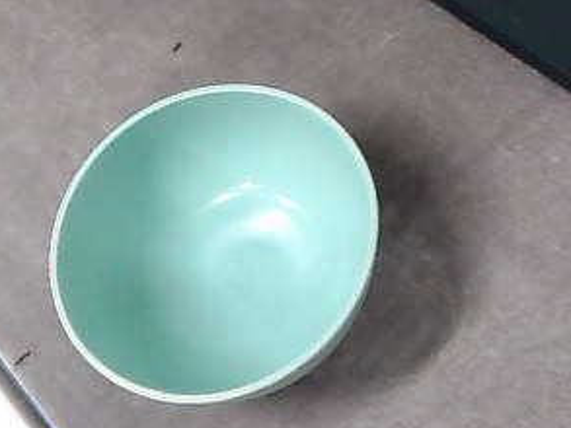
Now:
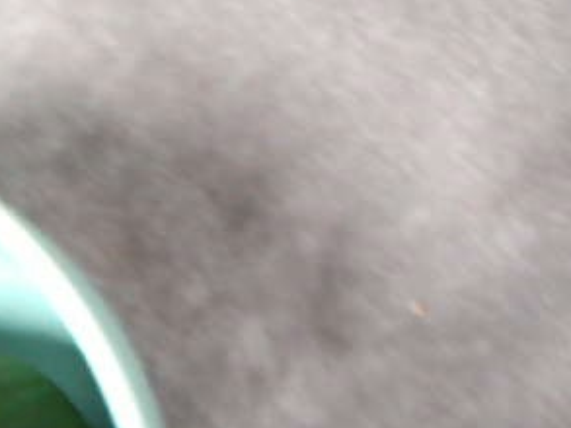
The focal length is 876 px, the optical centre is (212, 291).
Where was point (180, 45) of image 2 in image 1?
[352, 104]
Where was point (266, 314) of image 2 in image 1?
[396, 201]
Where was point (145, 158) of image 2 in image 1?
hidden
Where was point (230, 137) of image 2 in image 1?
[376, 134]
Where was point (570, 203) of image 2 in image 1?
[524, 141]
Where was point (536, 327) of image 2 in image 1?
[516, 190]
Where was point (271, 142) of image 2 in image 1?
[394, 134]
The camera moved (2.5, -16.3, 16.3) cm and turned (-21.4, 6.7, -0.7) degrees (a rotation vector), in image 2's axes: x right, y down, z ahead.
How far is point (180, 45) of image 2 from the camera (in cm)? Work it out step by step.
Match in image 1: (352, 104)
Lens distortion: small
Corrected for the turn = (352, 104) rotated by (21.4, -6.7, 0.7) degrees = (267, -281)
Shift in y = -281 − 45 = -326 px
Pixels from centre = -281 − 291 = -572 px
Depth = (focal length × move down − pixels from centre × move ahead) ÷ shift = (876 × (-16.3) − (-572) × 16.3) ÷ (-326) = (-14278.8 − (-9323.6)) ÷ (-326) = -4955.2 ÷ (-326) = 15.2 cm
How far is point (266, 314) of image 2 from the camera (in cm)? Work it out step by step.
Match in image 1: (396, 201)
Lens distortion: small
Corrected for the turn = (396, 201) rotated by (21.4, -6.7, 0.7) degrees = (308, -153)
Shift in y = -153 − 314 = -467 px
Pixels from centre = -153 − 291 = -444 px
Depth = (focal length × move down − pixels from centre × move ahead) ÷ shift = (876 × (-16.3) − (-444) × 16.3) ÷ (-467) = (-14278.8 − (-7237.2)) ÷ (-467) = -7041.6 ÷ (-467) = 15.1 cm
